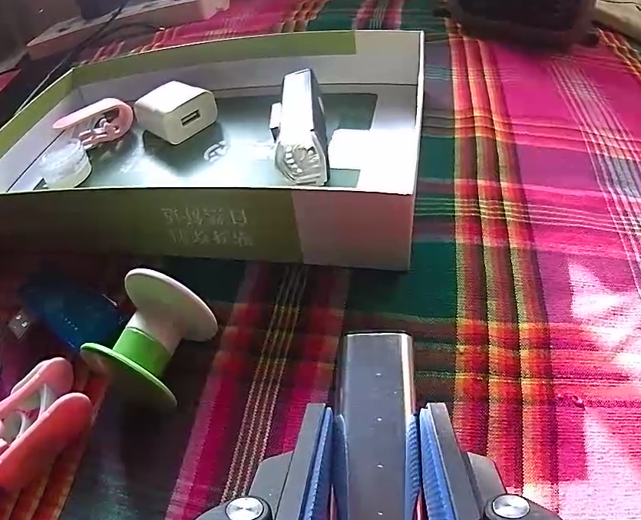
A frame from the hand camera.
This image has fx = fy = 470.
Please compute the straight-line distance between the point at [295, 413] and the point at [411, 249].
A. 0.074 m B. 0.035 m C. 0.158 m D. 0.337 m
A
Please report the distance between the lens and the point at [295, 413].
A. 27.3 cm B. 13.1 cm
B
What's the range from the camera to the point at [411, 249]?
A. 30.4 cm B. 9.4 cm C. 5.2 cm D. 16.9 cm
D
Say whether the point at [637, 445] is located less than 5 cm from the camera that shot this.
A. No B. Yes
A
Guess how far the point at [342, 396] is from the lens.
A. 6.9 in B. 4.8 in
B
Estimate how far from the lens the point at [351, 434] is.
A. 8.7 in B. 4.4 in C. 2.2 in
B
